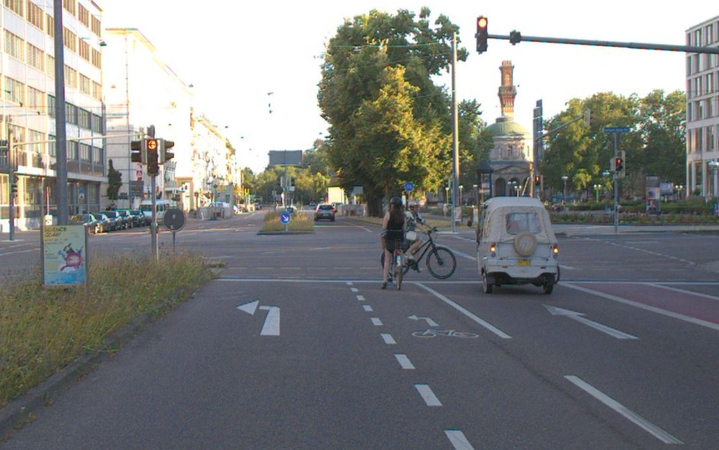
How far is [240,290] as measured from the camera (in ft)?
65.0

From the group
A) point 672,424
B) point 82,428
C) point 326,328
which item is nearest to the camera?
point 82,428

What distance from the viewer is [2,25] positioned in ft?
255

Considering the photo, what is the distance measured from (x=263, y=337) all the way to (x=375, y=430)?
5482 millimetres

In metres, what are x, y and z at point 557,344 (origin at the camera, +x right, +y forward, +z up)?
(2.31, 12.86, -1.32)

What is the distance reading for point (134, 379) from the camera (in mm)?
9668

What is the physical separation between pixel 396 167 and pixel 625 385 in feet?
230

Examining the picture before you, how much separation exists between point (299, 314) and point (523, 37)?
1376 centimetres

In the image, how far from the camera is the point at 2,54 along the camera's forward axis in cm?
7756

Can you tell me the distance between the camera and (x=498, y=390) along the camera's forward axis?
9296mm

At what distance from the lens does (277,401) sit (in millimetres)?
8638

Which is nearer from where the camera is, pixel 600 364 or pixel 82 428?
pixel 82 428

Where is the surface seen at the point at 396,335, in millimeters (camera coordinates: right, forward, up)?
(452, 13268, -1286)

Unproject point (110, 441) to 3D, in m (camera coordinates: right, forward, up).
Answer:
(-1.63, 7.04, -1.35)

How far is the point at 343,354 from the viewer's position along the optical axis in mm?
11492

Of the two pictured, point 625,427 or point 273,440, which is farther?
point 625,427

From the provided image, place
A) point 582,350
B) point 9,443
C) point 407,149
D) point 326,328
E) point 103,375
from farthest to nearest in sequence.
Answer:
point 407,149 > point 326,328 > point 582,350 > point 103,375 > point 9,443

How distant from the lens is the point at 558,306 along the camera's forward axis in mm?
17631

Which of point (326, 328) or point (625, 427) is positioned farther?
point (326, 328)

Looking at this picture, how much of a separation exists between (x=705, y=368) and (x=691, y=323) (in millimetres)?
4484

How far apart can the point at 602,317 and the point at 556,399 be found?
278 inches

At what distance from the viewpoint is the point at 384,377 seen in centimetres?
992

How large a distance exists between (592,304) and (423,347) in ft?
21.9
